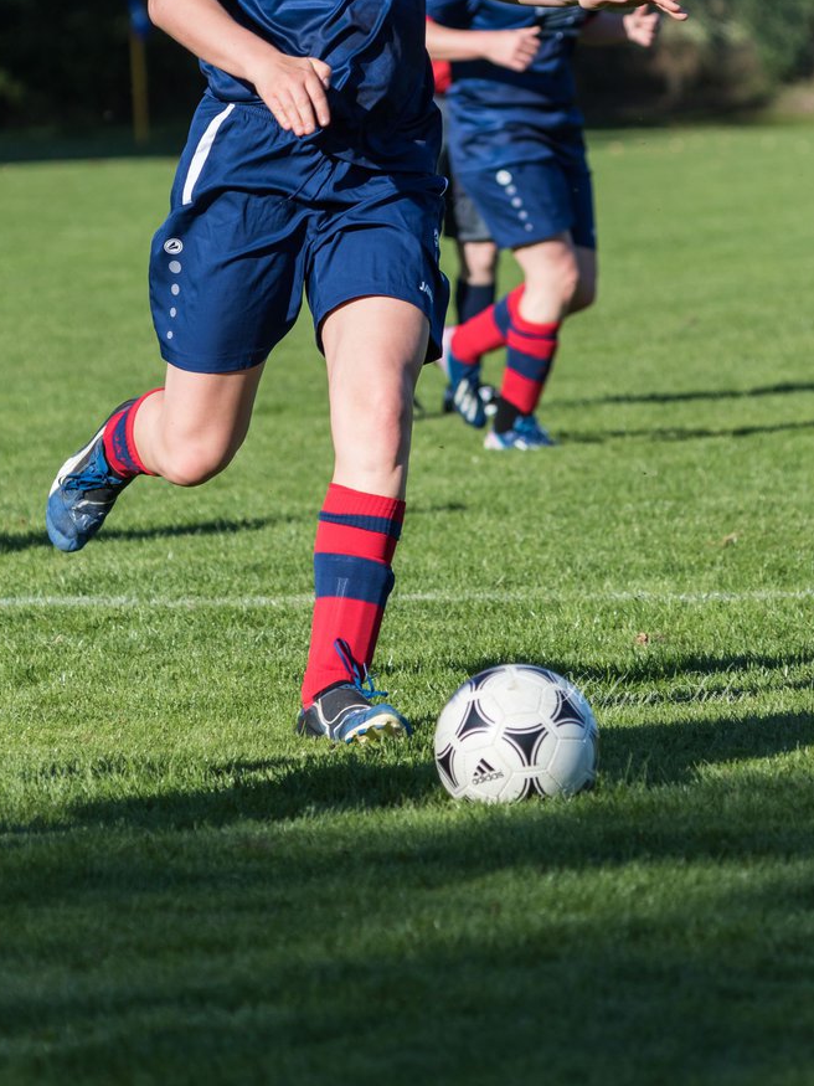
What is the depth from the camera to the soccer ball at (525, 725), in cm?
778.9
